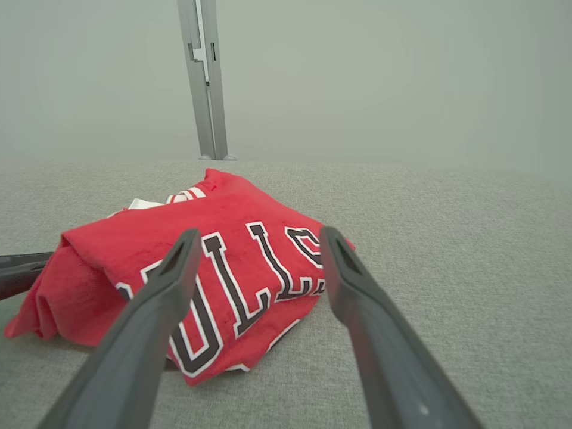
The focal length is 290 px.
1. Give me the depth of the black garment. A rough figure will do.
I don't see any black garment in this image.
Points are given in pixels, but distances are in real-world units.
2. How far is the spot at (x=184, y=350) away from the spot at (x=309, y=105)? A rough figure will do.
65 centimetres
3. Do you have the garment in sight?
yes
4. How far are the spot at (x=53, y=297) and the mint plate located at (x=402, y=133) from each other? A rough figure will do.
I don't see the mint plate anywhere in the frame.
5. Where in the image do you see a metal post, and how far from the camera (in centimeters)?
(x=201, y=77), 66 centimetres
